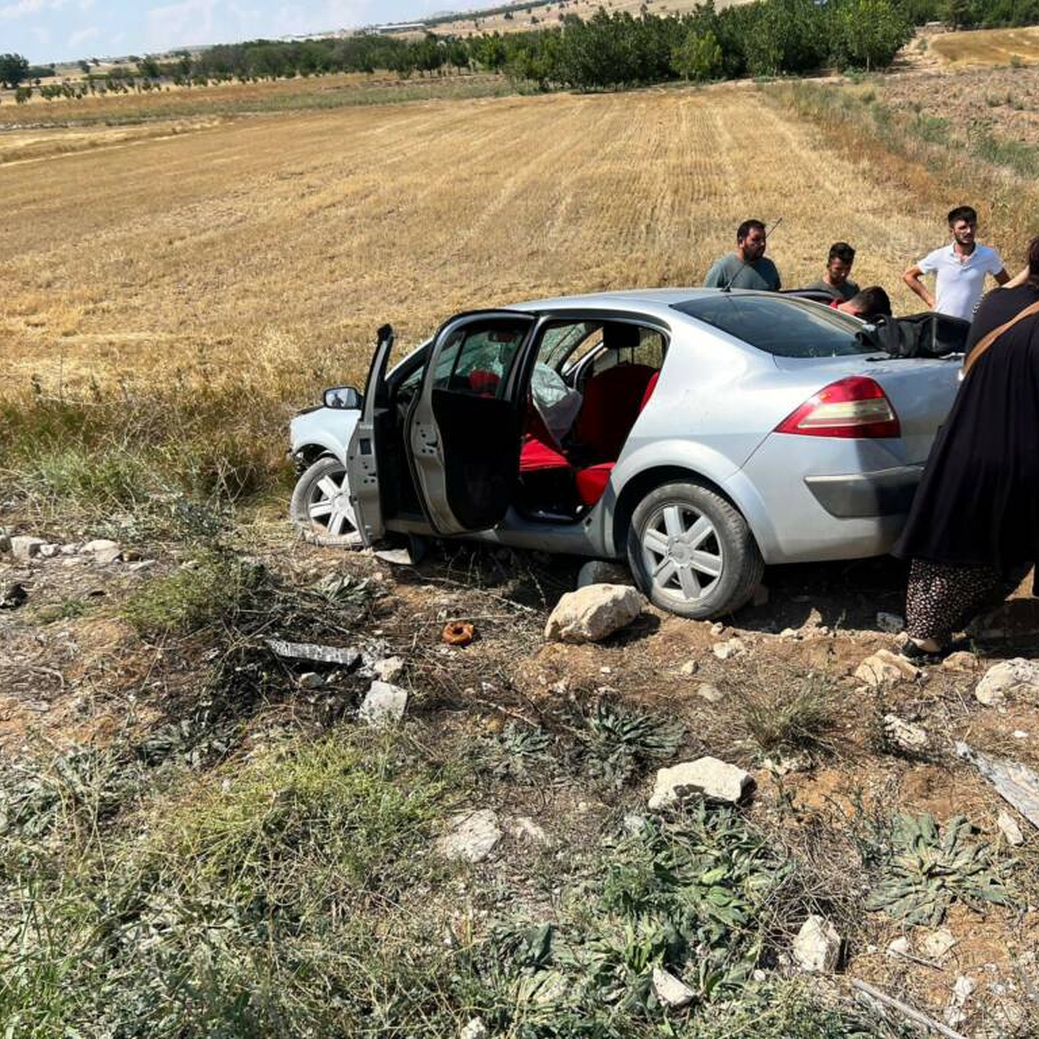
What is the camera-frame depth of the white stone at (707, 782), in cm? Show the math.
Edges: (653, 785), (752, 778)
Physical size parallel to the image plane: about 32.2 cm
Apparent size = sqrt((752 - 653)^2 + (785 - 778)^2) = 99 px
Focal length: about 980 px
Depth = focal length * physical size / apparent size = 980 * 32.2 / 99 = 318.7 cm
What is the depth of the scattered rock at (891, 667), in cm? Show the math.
Edges: (854, 675), (916, 666)
Physical size parallel to the image plane: about 24.8 cm
Apparent size = sqrt((916 - 854)^2 + (675 - 666)^2) = 63 px
Depth = focal length * physical size / apparent size = 980 * 24.8 / 63 = 385.8 cm
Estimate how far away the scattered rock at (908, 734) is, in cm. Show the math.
Edges: (885, 726), (927, 743)
Physical size parallel to the image plane: about 15.8 cm
Apparent size = sqrt((927 - 885)^2 + (743 - 726)^2) = 45 px
Depth = focal length * physical size / apparent size = 980 * 15.8 / 45 = 344.1 cm
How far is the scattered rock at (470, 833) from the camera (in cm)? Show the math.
Edges: (438, 839), (501, 839)
Physical size parallel to the image plane: about 20.0 cm
Apparent size = 501 - 438 = 63 px
Depth = focal length * physical size / apparent size = 980 * 20.0 / 63 = 311.1 cm
